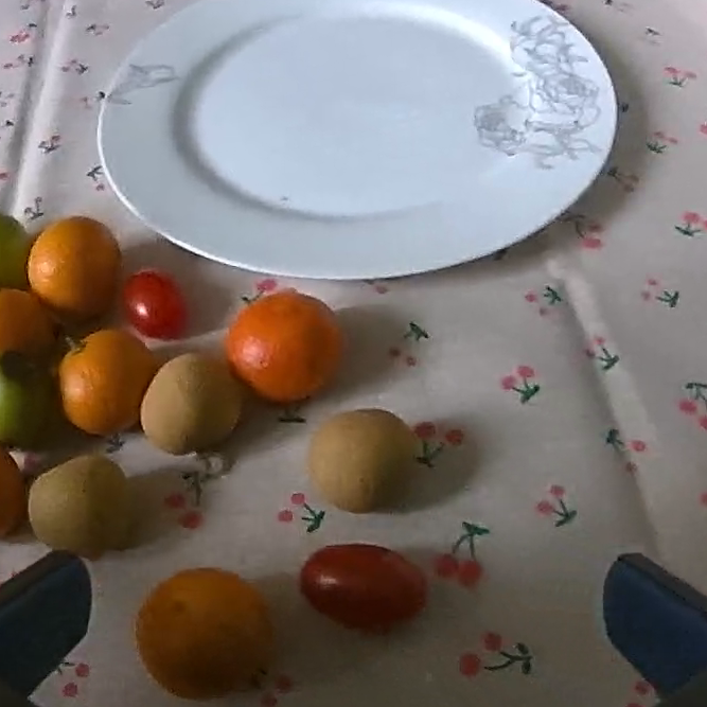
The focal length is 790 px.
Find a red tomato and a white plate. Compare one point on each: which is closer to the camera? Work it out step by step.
Red tomato: at (366, 587), depth ≈ 18.3 cm
White plate: at (324, 119), depth ≈ 29.9 cm
Comparison: 18.3 < 29.9
Closer: red tomato
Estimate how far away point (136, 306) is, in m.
0.243
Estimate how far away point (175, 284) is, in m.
0.247
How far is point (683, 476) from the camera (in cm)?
20.7
